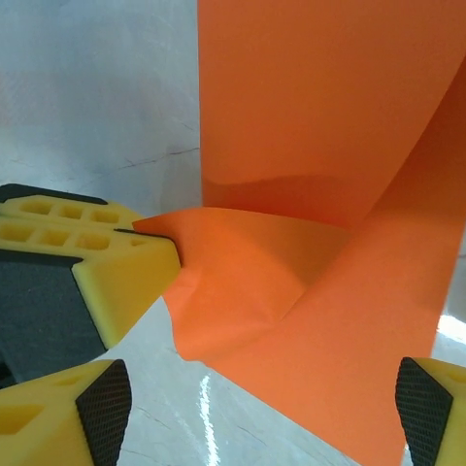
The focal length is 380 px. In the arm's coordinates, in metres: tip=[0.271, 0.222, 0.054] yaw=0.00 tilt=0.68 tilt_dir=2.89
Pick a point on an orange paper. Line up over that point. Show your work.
Orange paper: at (349, 111)
Spot straight below the gripper: (345, 307)
Gap right in the picture ≈ -0.002 m
Gap up in the picture ≈ 0.062 m
Picture right, in the arm's axes = (cos(yaw), sin(yaw)) = (cos(0.00), sin(0.00)) = (1.000, 0.000)
Picture up, in the arm's axes = (-sin(yaw), cos(yaw)) = (0.000, 1.000)
Move = gap right × picture right + gap up × picture up = -0.002 × (1.000, 0.000) + 0.062 × (0.000, 1.000) = (-0.002, 0.062) m
New position = tip + move = (0.271, 0.222) + (-0.002, 0.062) = (0.269, 0.284) m
Length of the move = √((-0.002)² + 0.062²) = 0.062 m
Lined up before the move (within 0.02 m)? 0.062 ≥ 0.02, so no
